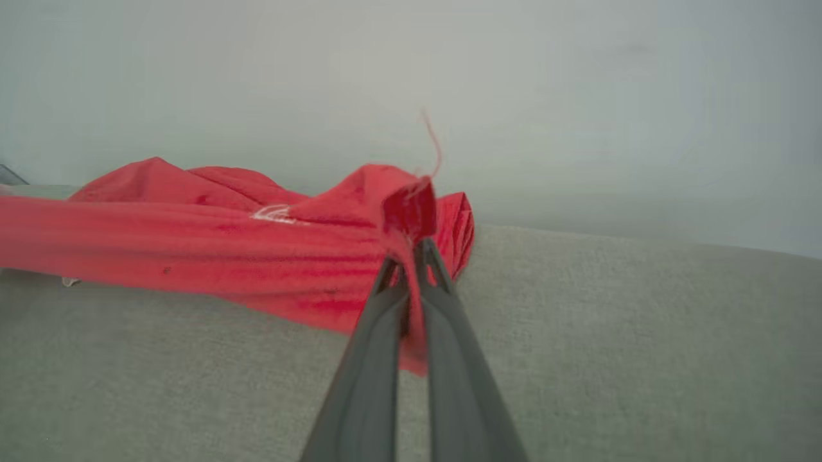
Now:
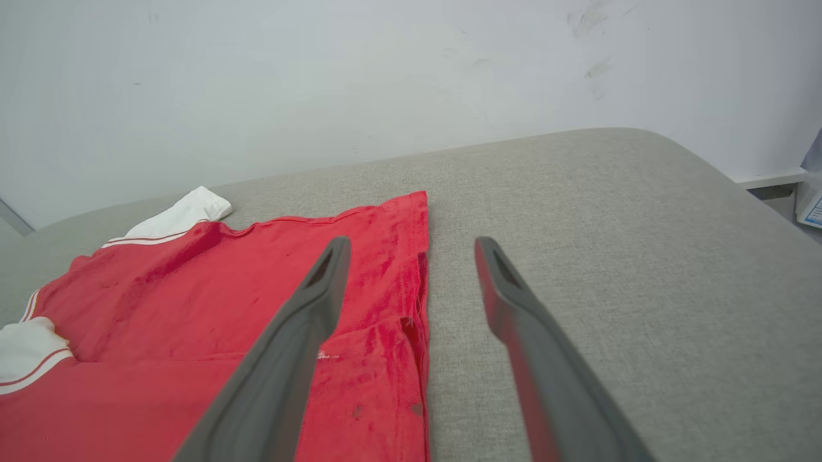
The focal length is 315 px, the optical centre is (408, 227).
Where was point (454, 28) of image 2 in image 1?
out of view
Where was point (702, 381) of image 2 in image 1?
out of view
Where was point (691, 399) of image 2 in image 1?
out of view
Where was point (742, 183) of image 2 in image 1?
out of view
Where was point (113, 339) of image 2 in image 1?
out of view
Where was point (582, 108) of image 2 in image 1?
[741, 165]
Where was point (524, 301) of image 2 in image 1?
on the gripper
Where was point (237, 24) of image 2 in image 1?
out of view
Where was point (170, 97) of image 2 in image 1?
[73, 37]
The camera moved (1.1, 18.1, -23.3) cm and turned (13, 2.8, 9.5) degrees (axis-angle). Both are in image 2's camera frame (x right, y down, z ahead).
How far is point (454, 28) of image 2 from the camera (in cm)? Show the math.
Same point in image 1: out of view, so can't triangulate
Depth ~ 53.1 cm
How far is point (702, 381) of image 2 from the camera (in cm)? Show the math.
Same point in image 1: out of view, so can't triangulate
Depth ~ 16.9 cm
